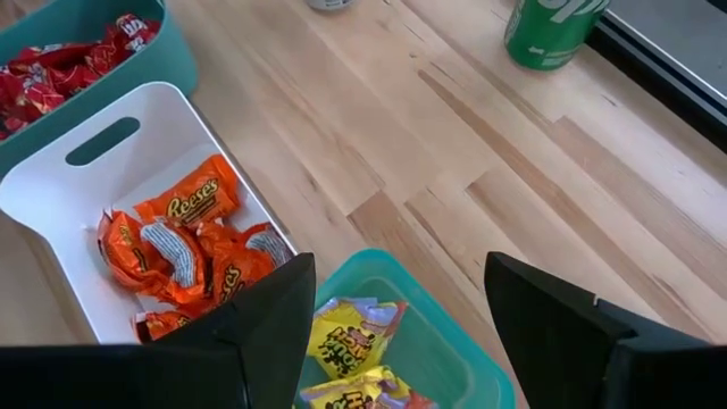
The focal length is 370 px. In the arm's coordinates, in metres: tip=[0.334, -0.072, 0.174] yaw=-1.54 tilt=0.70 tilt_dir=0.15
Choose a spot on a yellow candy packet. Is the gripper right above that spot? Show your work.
Yellow candy packet: pixel (354, 322)
Where the gripper would land: (409, 306)
Gap right in the image ~ -0.036 m
Gap up in the image ~ -0.012 m
Image right, in the arm's axes = (cos(yaw), sin(yaw)) = (cos(-1.54), sin(-1.54)) = (0.031, -1.000)
Image up, in the arm's axes = (-sin(yaw), cos(yaw)) = (1.000, 0.031)
Move = gap right * image right + gap up * image up = -0.036 * (0.031, -1.000) + (-0.012) * (1.000, 0.031) = (-0.013, 0.036) m
Goal = tip + move = (0.334, -0.072) + (-0.013, 0.036) = (0.321, -0.036) m
Distance to move = sqrt((-0.013)**2 + 0.036**2) = 0.038 m
Lined up (within 0.02 m)? 0.038 >= 0.02, so no
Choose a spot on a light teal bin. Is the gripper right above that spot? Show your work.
Light teal bin: pixel (435, 357)
Where the gripper would land: (409, 306)
Gap right in the image ~ 0.017 m
Gap up in the image ~ -0.037 m
Image right, in the arm's axes = (cos(yaw), sin(yaw)) = (cos(-1.54), sin(-1.54)) = (0.031, -1.000)
Image up, in the arm's axes = (-sin(yaw), cos(yaw)) = (1.000, 0.031)
Move = gap right * image right + gap up * image up = 0.017 * (0.031, -1.000) + (-0.037) * (1.000, 0.031) = (-0.036, -0.018) m
Goal = tip + move = (0.334, -0.072) + (-0.036, -0.018) = (0.298, -0.090) m
Distance to move = sqrt((-0.036)**2 + (-0.018)**2) = 0.040 m
Lined up (within 0.02 m)? 0.040 >= 0.02, so no
